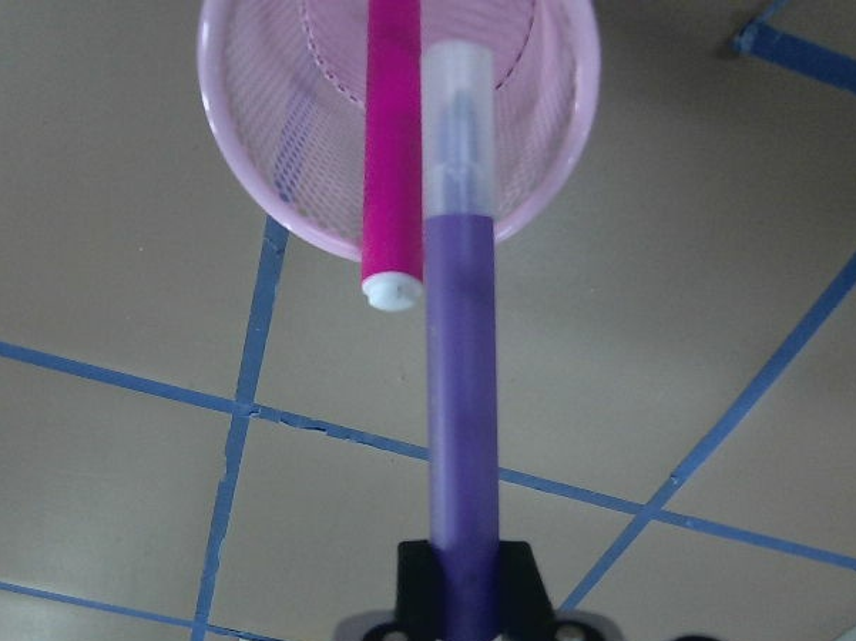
How far up or down in the gripper frame must the TCP shift to be aligned with the pink pen? up: 0.083 m
Should you shift left or right to be lined up with the pink pen? left
